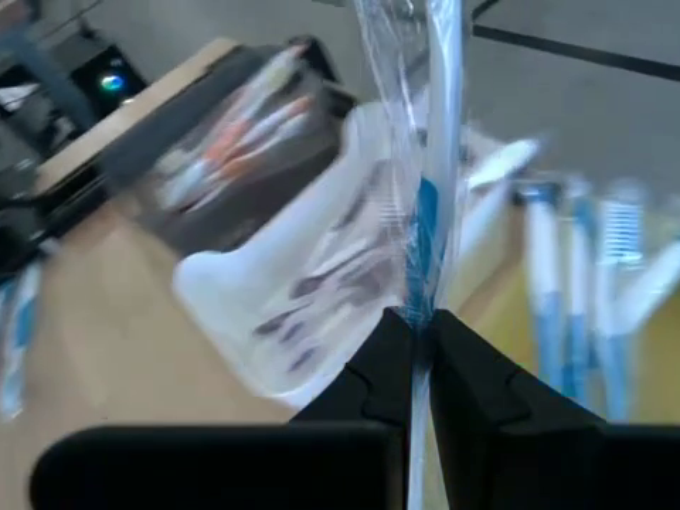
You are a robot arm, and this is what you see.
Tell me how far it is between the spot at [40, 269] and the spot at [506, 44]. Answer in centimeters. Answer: Close to 185.2 cm.
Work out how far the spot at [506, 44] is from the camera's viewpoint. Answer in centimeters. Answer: I'd estimate 181.1 cm.
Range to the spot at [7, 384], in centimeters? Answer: Close to 41.1 cm.
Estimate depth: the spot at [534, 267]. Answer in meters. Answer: 0.223 m, roughly.
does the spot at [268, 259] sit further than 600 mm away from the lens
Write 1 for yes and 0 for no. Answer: 0
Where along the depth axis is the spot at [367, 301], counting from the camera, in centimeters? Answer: 30.8 cm, roughly.
